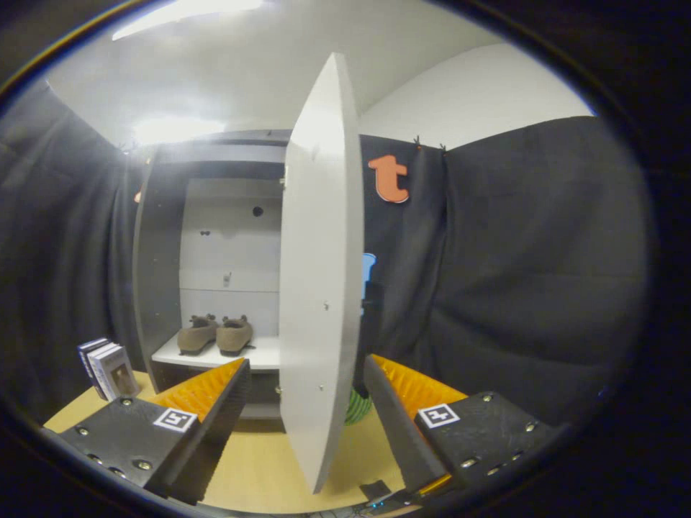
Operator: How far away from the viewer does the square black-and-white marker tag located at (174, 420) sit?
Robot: around 4.8 cm
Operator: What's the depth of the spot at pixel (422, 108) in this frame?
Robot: around 125.7 cm
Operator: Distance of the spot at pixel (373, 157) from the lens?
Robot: around 103.3 cm
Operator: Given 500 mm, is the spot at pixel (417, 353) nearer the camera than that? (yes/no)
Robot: no
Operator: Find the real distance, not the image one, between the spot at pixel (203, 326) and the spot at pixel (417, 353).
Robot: around 98.6 cm
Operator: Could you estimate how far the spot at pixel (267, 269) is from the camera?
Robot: around 75.2 cm
